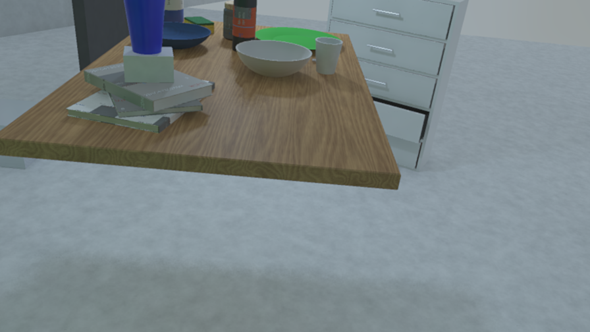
which farther the box at pixel (148, 66) or the cup at pixel (327, 55): cup
proximity winner the bowl at pixel (183, 33) vs the spot at (473, 302): bowl at pixel (183, 33)
farther item, the spot at (130, 306) vs the spot at (160, 174): spot at (160, 174)
the spot at (105, 315) depth value (feet): 4.9
measured depth of the spot at (144, 68) (feet): 2.8
